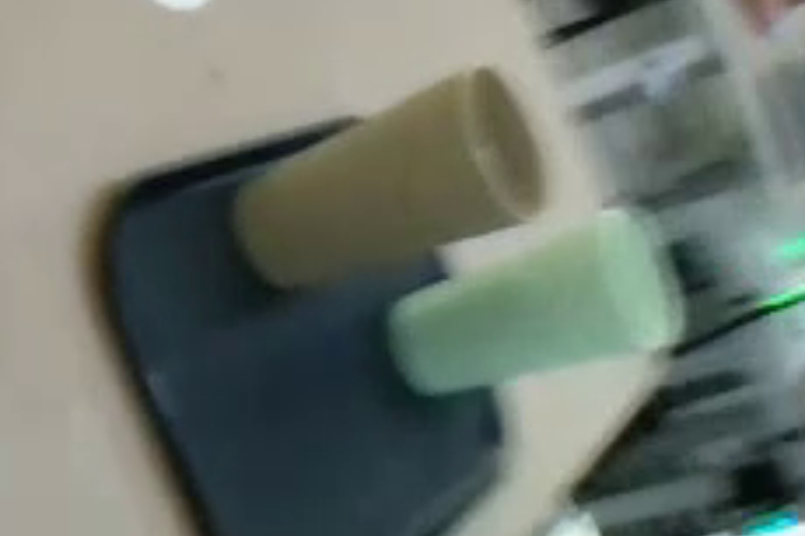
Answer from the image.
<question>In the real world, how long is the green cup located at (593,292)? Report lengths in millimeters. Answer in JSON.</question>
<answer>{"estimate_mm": 179}</answer>
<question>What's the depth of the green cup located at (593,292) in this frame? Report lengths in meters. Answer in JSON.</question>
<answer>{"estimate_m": 0.706}</answer>
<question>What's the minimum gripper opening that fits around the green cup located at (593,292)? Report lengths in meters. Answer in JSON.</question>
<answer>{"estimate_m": 0.070}</answer>
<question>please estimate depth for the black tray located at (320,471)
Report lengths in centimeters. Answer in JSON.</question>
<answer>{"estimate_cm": 70.1}</answer>
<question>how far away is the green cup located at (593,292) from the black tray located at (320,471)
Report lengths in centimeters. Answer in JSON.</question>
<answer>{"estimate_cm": 18.5}</answer>
